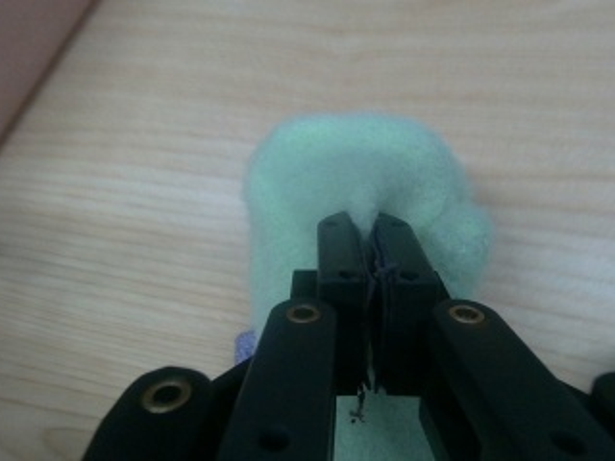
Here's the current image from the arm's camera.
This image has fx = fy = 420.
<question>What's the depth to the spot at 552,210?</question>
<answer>142mm</answer>
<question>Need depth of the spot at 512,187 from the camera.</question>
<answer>148mm</answer>
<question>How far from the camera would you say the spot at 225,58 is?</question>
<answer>207mm</answer>
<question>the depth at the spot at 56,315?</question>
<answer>165mm</answer>
